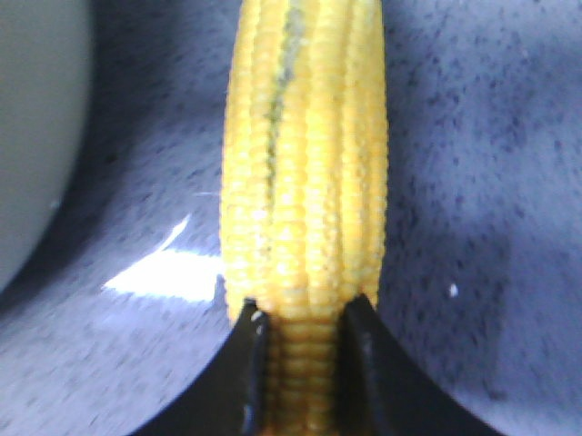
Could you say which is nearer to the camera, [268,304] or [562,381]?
[268,304]

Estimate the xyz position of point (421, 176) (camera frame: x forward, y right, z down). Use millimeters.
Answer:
(157, 45, -11)

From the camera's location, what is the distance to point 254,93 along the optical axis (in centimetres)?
10.8

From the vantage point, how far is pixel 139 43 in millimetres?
165

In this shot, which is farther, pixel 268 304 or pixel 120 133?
pixel 120 133

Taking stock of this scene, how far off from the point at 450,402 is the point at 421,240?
91mm

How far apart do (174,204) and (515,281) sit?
4.87 inches

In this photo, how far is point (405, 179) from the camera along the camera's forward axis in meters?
0.157

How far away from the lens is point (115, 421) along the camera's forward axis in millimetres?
167

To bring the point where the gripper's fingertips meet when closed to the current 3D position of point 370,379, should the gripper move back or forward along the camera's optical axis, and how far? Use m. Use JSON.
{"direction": "back", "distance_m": 0.040}

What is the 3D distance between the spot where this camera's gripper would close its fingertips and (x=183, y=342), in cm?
6.5

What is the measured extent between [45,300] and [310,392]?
11.9cm

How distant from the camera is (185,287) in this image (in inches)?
6.44

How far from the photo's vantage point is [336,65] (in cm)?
10.6

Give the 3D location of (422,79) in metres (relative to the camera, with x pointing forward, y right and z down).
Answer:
(0.156, 0.045, -0.045)

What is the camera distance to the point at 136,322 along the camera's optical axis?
166 mm

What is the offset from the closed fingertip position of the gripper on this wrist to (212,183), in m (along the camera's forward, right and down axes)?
(0.045, -0.031, -0.041)

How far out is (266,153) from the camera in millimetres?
106

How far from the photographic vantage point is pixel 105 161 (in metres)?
0.167

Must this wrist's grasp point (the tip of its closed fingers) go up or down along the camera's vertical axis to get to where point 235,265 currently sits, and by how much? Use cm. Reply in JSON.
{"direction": "up", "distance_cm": 1.8}

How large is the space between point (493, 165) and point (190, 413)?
0.423 feet

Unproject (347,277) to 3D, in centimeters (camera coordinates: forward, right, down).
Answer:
(10.9, 1.3, 1.7)

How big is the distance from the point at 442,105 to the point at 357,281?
3.10 inches

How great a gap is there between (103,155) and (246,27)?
85mm

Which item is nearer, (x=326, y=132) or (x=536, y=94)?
(x=326, y=132)
